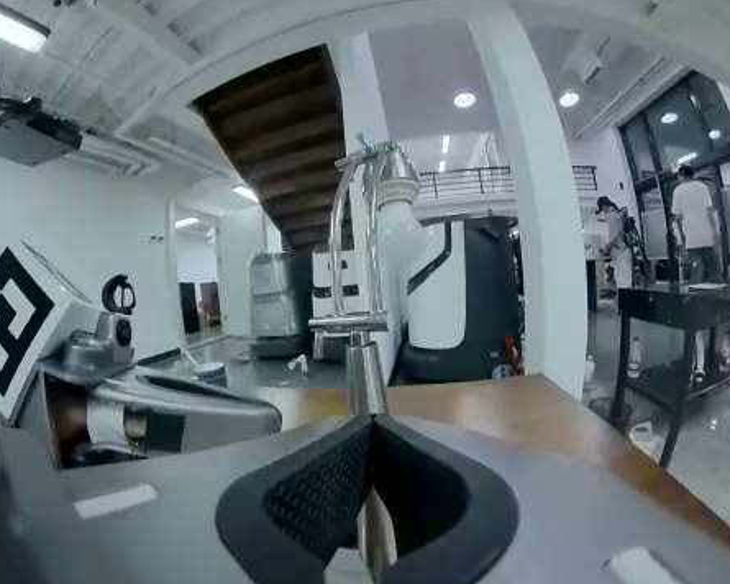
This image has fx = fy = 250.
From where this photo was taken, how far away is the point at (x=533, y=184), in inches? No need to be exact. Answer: Its depth is about 33 in.
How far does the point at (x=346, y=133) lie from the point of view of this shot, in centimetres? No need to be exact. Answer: I'd estimate 124 cm.
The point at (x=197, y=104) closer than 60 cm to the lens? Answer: no
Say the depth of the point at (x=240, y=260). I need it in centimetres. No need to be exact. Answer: Depth: 337 cm.
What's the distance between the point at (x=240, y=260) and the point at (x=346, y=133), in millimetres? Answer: roughly 2758 mm
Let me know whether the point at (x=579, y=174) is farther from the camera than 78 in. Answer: yes
